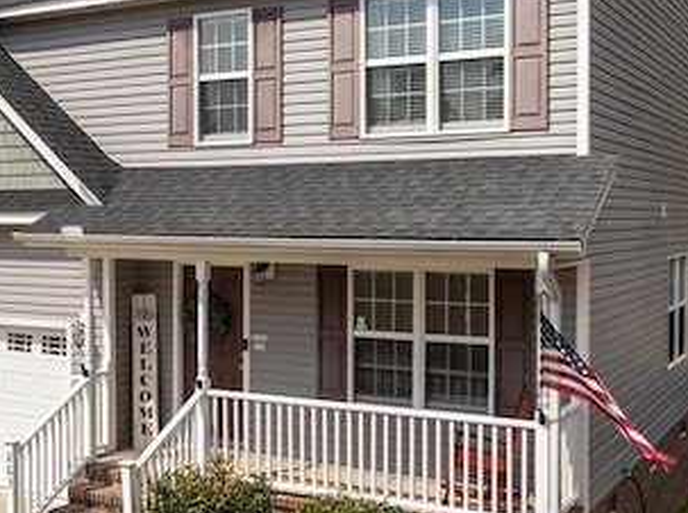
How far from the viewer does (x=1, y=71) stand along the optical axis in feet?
37.0

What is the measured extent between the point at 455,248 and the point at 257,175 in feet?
10.6

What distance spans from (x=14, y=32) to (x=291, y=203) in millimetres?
5534

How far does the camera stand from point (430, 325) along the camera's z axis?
9.64 m

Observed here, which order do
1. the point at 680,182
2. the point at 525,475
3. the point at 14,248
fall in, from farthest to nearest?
the point at 680,182, the point at 14,248, the point at 525,475

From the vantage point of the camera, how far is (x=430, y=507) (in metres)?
7.98

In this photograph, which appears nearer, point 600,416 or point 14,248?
point 600,416

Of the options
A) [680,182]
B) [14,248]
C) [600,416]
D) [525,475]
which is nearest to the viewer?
[525,475]

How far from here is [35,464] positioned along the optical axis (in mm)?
9427

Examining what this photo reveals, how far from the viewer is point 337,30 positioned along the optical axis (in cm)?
997

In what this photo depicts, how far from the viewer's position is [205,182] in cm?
1036

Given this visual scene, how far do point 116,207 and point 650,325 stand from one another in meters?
6.70

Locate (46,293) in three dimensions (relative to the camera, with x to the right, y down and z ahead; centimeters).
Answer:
(-372, 47, 1090)

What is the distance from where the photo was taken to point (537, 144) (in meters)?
9.13

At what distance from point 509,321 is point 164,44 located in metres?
5.40

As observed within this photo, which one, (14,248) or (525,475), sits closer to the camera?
(525,475)

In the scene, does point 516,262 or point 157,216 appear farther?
point 157,216

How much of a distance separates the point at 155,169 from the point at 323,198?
2.88 metres

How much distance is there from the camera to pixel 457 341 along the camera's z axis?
9520 mm

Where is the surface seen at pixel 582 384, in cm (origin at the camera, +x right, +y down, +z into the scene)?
(192, 104, 748)

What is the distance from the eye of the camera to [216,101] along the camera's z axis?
35.4 ft

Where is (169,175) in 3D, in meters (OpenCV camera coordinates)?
(-2.16, -1.00, 10.85)

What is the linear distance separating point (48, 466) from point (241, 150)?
166 inches
